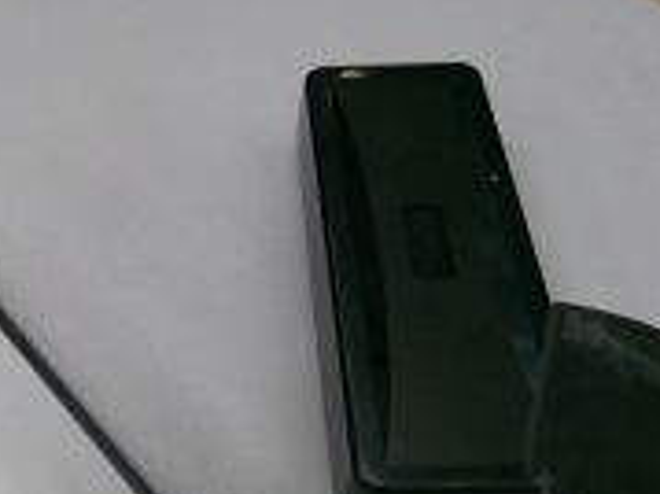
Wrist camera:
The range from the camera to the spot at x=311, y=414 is eight inches.
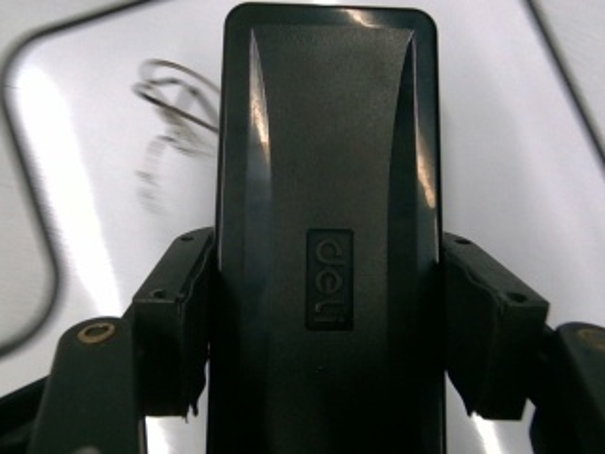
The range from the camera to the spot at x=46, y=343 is four inches.
